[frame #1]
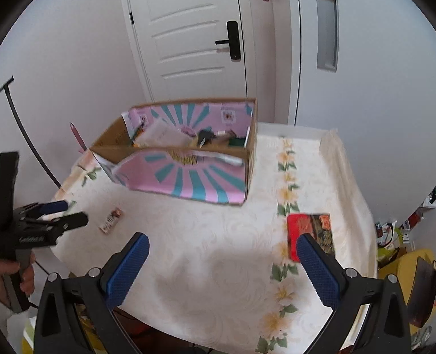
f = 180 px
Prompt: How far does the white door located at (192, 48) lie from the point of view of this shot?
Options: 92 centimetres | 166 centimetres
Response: 92 centimetres

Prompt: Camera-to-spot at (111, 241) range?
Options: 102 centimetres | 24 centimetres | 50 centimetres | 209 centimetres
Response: 24 centimetres

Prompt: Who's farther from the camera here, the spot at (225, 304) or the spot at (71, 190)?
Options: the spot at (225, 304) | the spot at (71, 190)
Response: the spot at (71, 190)

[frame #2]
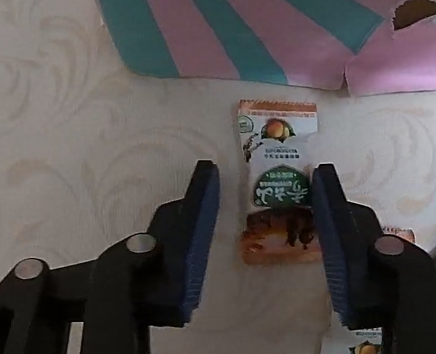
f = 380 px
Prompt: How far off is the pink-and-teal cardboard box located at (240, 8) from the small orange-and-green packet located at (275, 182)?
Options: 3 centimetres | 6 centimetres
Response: 6 centimetres

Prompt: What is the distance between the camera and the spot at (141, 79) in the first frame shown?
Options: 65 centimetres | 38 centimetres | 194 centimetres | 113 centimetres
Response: 113 centimetres

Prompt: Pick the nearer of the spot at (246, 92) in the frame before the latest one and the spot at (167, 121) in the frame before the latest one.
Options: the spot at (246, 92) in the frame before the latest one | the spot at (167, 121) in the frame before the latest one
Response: the spot at (167, 121) in the frame before the latest one

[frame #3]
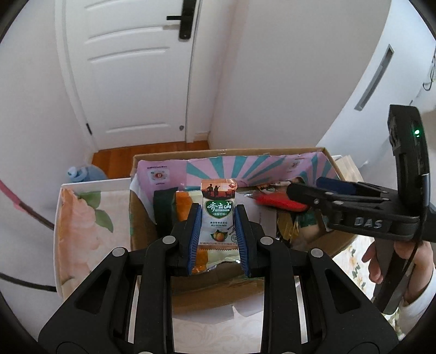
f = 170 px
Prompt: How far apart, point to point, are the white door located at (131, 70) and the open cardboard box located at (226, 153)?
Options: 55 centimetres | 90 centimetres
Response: 90 centimetres

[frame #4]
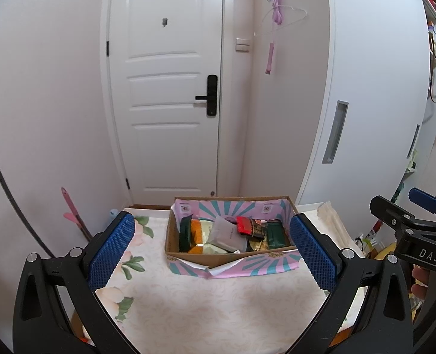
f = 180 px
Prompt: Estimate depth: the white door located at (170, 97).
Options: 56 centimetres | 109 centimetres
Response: 109 centimetres

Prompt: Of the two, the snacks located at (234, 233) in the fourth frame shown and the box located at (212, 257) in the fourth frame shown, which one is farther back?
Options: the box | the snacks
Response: the snacks

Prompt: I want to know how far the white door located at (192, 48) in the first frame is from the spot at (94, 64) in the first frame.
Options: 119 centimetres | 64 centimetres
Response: 64 centimetres

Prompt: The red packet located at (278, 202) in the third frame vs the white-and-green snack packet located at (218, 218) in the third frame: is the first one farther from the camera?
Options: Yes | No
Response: Yes

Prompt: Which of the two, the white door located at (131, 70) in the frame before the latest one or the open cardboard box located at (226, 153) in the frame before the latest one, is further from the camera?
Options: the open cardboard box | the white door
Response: the white door

